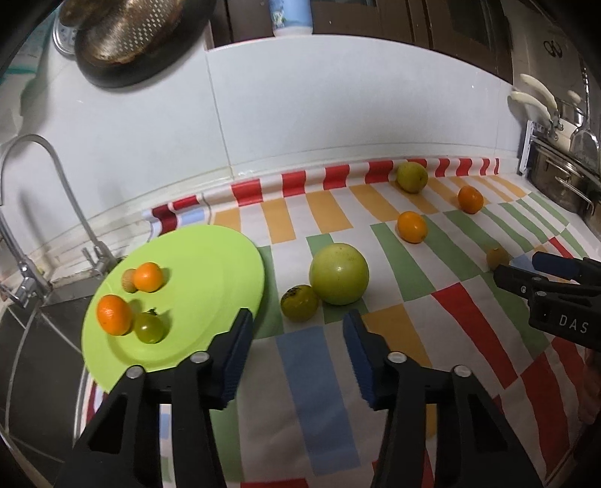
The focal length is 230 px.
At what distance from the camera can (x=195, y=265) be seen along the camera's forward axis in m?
0.239

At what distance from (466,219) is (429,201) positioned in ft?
0.212

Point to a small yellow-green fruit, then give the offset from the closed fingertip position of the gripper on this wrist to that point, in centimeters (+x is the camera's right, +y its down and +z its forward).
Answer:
(299, 302), offset (0.2, 0.0, 3.7)

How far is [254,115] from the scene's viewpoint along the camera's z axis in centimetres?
27.8

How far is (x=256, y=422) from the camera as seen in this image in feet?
0.394

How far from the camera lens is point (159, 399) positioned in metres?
0.061

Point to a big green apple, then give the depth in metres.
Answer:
(339,273), 0.168 metres

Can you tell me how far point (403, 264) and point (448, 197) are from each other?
0.192 m

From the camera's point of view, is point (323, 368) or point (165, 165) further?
point (165, 165)

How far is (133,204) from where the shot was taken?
0.314 meters

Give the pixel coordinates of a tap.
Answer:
(67, 189)

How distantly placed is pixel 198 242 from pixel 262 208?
0.112 m

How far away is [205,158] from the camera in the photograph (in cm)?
30.3

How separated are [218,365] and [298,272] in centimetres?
15.3

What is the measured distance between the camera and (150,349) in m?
0.163

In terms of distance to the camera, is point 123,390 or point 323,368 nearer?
point 123,390

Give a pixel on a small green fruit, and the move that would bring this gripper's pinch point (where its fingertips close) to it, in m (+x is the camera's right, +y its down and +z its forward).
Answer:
(149,327), offset (-0.123, 0.026, 0.027)

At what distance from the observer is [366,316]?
0.175 meters

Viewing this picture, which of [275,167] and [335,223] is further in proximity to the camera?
[275,167]

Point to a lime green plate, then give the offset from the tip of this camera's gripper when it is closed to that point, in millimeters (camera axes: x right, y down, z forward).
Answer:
(210, 263), offset (-93, -26, 105)

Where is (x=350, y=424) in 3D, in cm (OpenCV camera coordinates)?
(3.3, 10.6, 11.3)

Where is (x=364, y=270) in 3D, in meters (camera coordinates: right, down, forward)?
(0.051, 0.012, 0.173)
